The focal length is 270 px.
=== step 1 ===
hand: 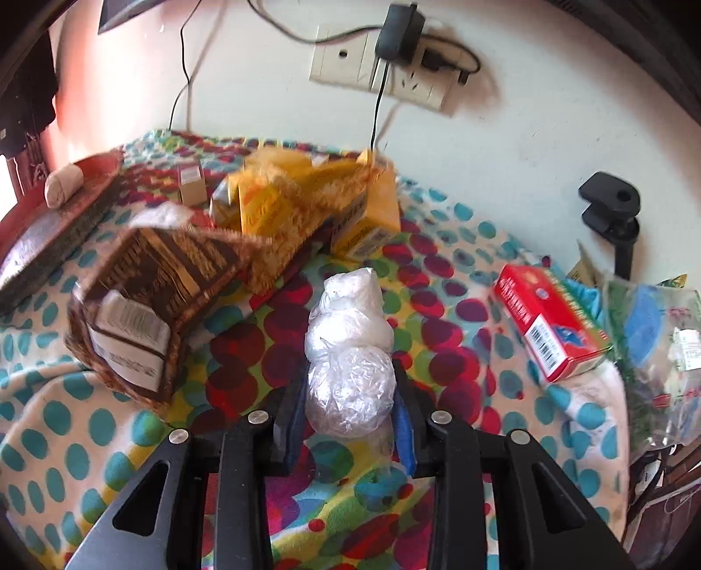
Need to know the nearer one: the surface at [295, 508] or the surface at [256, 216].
the surface at [295, 508]
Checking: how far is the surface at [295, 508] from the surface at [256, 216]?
about 16 cm
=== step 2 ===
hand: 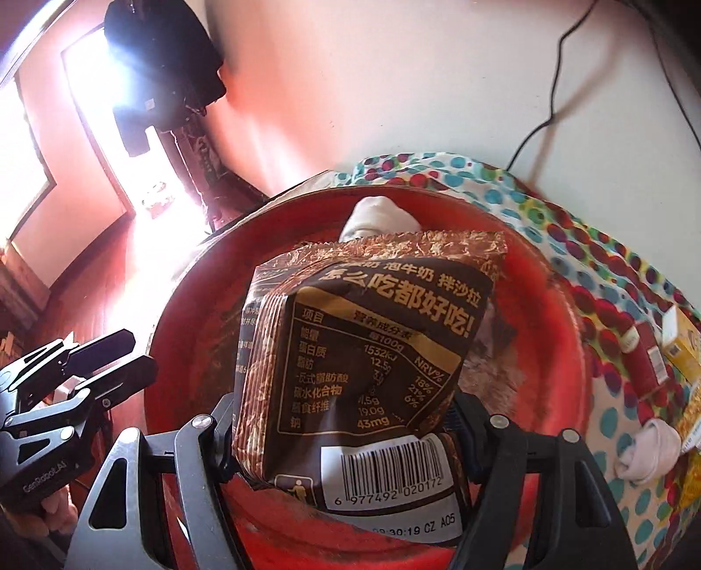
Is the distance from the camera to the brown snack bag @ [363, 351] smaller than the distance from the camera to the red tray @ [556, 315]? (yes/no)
yes
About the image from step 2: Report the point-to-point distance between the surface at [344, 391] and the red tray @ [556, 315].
about 17 cm
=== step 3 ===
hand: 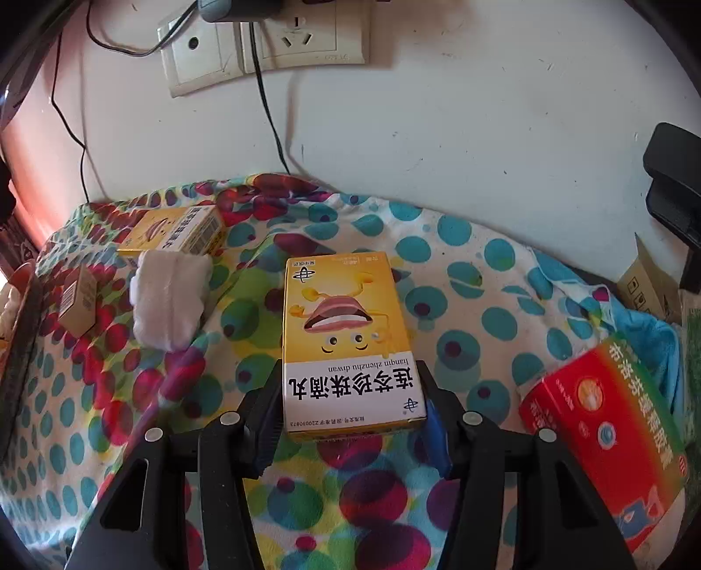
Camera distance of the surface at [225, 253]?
about 19 cm
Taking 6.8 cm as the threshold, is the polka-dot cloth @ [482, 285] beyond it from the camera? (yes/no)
yes
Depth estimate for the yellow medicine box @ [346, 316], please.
about 11 cm
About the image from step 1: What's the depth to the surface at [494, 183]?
about 28 cm
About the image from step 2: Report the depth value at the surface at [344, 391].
about 7 cm
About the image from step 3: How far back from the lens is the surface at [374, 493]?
about 9 cm
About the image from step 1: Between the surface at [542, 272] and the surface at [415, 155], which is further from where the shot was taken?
the surface at [415, 155]
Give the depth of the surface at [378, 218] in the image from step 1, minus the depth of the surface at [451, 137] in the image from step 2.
-17 cm
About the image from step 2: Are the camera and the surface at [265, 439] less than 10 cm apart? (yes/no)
yes
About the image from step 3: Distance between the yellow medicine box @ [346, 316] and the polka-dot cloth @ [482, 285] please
about 10 cm
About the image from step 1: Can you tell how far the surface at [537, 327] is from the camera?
about 17 cm
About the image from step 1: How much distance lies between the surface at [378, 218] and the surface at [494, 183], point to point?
about 21 cm
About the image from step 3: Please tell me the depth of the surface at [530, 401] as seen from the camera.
about 10 cm
